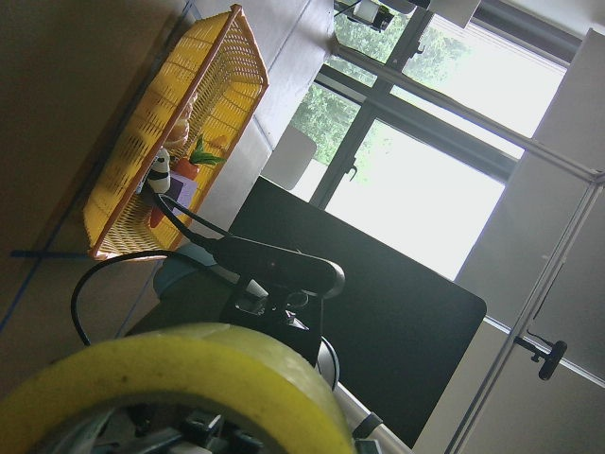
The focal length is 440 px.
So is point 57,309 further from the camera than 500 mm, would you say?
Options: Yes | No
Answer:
Yes
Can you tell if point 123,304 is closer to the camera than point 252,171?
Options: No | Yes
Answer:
Yes
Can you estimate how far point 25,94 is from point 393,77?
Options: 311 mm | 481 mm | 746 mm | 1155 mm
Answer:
1155 mm
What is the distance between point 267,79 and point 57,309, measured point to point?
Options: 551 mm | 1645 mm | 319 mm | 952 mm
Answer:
551 mm
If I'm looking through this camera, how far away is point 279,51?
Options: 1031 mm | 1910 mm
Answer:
1031 mm
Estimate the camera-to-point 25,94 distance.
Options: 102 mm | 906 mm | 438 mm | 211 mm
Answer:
438 mm
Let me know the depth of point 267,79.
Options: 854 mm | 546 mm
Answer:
854 mm
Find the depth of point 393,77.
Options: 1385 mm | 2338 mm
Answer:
1385 mm
